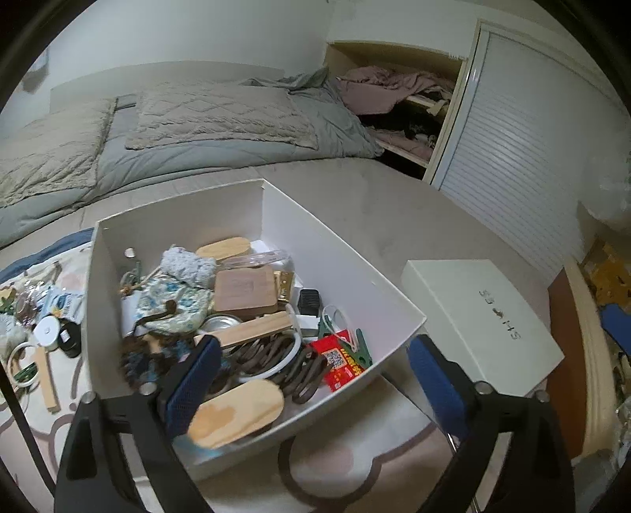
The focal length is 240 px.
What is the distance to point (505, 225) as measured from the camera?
0.687 meters

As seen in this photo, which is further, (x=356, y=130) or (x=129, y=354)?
(x=356, y=130)

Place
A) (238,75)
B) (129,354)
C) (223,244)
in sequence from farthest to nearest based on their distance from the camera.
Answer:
1. (238,75)
2. (223,244)
3. (129,354)

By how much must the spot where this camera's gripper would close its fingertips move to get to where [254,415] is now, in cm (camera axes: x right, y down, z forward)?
(-4.6, 7.8, 3.0)

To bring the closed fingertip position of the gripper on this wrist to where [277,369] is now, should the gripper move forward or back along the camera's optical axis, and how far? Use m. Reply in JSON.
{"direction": "forward", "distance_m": 0.070}

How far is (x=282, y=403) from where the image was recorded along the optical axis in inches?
6.67

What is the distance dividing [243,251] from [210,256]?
51 mm

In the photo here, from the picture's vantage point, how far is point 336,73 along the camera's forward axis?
1.052 m

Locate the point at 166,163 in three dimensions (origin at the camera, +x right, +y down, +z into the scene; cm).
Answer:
(-43.5, -31.6, 57.1)

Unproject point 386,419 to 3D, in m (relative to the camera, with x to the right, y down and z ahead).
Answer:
(0.080, 0.163, 0.220)

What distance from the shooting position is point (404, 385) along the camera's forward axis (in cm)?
25.9

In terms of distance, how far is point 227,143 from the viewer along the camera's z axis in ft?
2.174

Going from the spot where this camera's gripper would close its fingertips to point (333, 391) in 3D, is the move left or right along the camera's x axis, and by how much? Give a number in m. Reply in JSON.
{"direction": "right", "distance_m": 0.022}

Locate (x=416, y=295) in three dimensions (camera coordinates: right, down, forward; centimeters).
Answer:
(17.8, 4.3, 38.9)

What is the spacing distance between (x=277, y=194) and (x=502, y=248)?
78.3 centimetres

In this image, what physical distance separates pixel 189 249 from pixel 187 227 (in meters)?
0.039

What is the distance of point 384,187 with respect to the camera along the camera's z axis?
77.9 centimetres

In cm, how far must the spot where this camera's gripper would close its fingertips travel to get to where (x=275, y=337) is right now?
12.2

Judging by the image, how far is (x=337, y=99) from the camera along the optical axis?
1044mm

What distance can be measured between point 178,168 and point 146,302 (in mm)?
561

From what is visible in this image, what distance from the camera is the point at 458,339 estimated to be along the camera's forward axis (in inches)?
11.37

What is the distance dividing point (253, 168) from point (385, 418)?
755mm

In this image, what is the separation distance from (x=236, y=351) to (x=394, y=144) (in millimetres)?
1131

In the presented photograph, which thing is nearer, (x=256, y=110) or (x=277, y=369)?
(x=277, y=369)

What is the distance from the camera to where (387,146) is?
987mm

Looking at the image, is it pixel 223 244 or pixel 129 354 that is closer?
pixel 129 354

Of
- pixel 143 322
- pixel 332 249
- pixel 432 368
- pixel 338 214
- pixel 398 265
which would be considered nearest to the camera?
pixel 432 368
